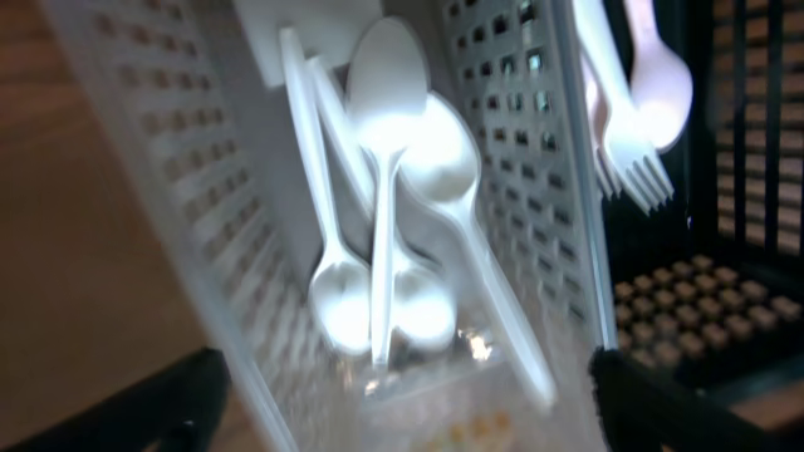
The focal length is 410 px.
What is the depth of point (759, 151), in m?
0.190
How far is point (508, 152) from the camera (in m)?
0.174
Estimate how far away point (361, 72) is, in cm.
18.4
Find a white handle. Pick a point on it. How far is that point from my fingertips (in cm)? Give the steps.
Where the fingertips would meet: pixel (400, 370), depth ≈ 9.5 cm
White handle: pixel (299, 88), depth ≈ 18.2 cm
Ahead = object depth − fingertip depth = 18.2 − 9.5 = 8.7 cm
Right of the fingertips ≈ -4.6 cm
Down from the fingertips ≈ -9.5 cm
Distance = √(ahead² + right² + down²) = √(8.7² + (-4.6)² + (-9.5)²) = 13.7 cm
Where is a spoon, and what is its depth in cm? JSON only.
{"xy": [440, 168], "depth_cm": 19.5}
